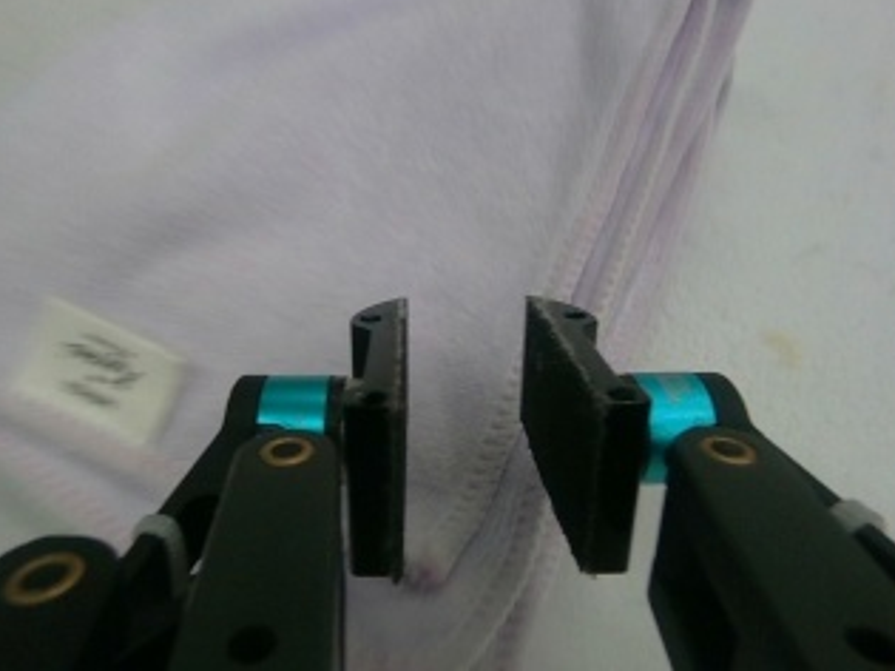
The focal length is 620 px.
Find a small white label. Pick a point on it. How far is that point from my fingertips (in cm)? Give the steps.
Where the fingertips would meet: pixel (451, 365), depth: about 11.2 cm
Small white label: pixel (98, 371), depth: about 16.3 cm
Forward = object depth - fingertip depth = 16.3 - 11.2 = 5.1 cm
Right of the fingertips: about -9.0 cm
Down from the fingertips: about 0.5 cm
Distance = sqrt(forward^2 + right^2 + down^2) = sqrt(5.1^2 + (-9.0)^2 + 0.5^2) = 10.4 cm
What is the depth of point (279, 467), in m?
0.065
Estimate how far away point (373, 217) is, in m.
0.183
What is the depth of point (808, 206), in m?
0.167
